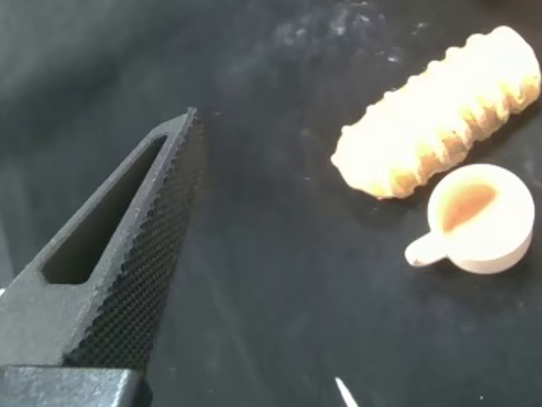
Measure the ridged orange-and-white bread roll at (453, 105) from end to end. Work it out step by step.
Real span ~ 14.3 cm
Edge pixels: (348, 182), (530, 50)
Span in the image = sqrt((530 - 348)**2 + (182 - 50)**2) = 225 px
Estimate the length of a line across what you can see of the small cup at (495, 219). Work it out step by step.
Real span ~ 5.5 cm
Edge pixels: (428, 212), (532, 224)
Span in the image = sqrt((532 - 428)**2 + (224 - 212)**2) = 105 px
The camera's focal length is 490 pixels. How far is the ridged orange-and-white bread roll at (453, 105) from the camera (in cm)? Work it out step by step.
Depth = focal length * real span / span in the image = 490 * 14.3 / 225 = 31.1 cm
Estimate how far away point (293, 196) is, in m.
0.352
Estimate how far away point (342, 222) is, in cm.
33.1
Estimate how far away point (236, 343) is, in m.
0.316
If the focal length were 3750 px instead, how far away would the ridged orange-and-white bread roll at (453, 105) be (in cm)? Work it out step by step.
Depth = focal length * real span / span in the image = 3750 * 14.3 / 225 = 238.3 cm
